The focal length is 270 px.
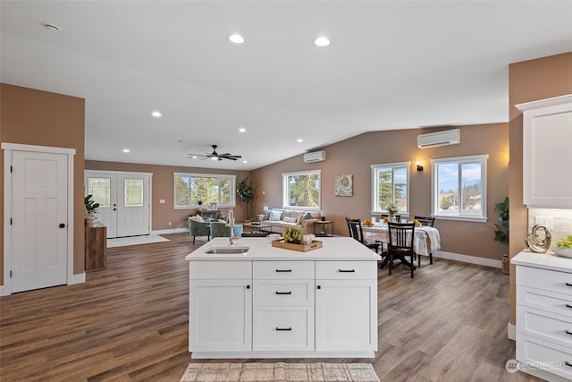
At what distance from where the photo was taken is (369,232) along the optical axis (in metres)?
5.30

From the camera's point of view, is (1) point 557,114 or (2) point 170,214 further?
(2) point 170,214

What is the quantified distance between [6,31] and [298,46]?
9.12 feet

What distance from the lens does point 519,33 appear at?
2.17m

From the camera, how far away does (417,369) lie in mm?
2168

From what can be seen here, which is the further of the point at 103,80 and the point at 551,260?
the point at 103,80

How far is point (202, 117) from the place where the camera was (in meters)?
5.39

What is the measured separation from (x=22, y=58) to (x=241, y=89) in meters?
2.46

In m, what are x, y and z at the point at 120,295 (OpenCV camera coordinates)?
(-2.23, 1.40, 3.69)

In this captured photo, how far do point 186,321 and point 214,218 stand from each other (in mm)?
6718

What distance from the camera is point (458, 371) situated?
84.8 inches

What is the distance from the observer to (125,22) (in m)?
2.34

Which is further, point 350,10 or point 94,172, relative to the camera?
point 94,172

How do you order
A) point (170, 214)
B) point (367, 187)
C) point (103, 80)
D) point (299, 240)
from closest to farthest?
1. point (299, 240)
2. point (103, 80)
3. point (367, 187)
4. point (170, 214)

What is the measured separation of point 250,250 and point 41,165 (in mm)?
3555

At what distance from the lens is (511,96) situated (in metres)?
2.69

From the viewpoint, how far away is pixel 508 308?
3.31 metres

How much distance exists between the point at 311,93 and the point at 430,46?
176 centimetres

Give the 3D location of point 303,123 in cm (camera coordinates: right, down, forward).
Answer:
(39, -149, 608)

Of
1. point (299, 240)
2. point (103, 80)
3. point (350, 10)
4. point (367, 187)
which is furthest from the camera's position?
point (367, 187)

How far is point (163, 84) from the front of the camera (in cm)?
396

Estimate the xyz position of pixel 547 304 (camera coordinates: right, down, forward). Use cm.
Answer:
(195, 85, 204)

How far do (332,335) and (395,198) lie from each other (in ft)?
16.9
